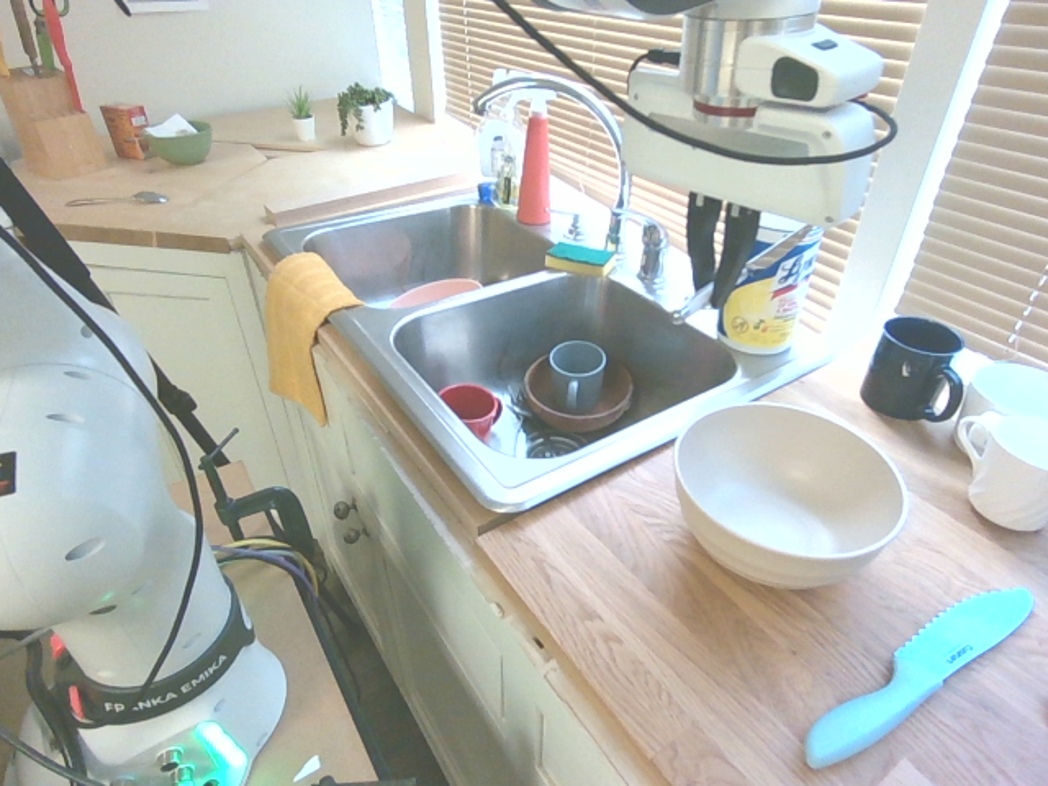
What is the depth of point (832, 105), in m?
0.38
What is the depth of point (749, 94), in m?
0.41
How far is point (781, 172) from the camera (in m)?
0.44
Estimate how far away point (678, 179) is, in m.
0.51
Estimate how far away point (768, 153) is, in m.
0.44
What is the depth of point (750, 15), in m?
0.39
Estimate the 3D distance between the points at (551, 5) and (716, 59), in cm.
12.9
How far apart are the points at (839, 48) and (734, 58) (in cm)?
6.0
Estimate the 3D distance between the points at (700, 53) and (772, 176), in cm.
9.5
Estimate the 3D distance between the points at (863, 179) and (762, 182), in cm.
7.0
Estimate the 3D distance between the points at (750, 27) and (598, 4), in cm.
9.4
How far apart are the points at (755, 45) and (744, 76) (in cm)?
1.8
